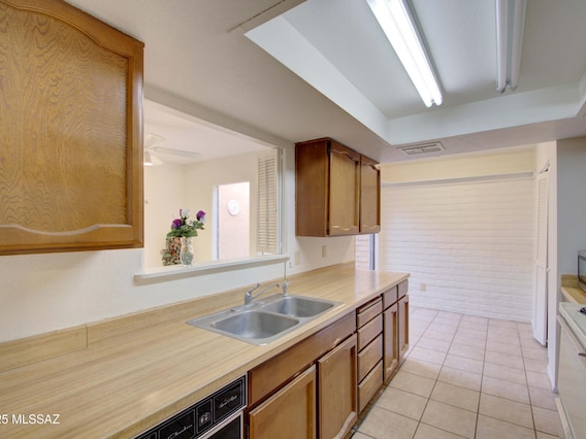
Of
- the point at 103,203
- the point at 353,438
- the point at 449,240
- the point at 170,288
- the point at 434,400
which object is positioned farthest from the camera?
the point at 449,240

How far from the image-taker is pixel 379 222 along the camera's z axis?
339cm

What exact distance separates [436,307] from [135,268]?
4404 millimetres

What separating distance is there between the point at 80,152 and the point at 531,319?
4944 millimetres

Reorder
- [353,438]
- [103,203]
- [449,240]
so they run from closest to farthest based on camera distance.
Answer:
1. [103,203]
2. [353,438]
3. [449,240]

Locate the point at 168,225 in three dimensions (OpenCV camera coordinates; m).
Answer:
(-2.06, 0.09, 4.92)

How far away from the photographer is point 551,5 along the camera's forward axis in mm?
1216

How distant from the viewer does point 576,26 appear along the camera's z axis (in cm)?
132

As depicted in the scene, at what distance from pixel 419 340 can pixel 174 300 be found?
296 centimetres

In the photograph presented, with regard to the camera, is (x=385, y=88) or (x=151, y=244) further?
(x=151, y=244)

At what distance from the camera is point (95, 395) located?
2.95 feet

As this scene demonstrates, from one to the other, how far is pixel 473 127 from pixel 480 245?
8.60 feet

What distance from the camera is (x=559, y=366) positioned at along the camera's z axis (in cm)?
199

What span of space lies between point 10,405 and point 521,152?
16.6 feet

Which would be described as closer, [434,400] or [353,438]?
[353,438]

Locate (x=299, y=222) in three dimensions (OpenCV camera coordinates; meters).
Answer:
(0.06, 0.02, 2.56)

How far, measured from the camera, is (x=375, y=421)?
204 centimetres

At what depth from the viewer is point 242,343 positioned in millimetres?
1257

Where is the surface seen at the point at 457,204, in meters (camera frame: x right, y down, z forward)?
(2.47, -0.23, 4.31)

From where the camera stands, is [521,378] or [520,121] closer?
[520,121]

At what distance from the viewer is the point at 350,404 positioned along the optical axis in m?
1.88

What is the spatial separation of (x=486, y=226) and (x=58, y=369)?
187 inches

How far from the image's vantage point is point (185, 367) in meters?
1.07
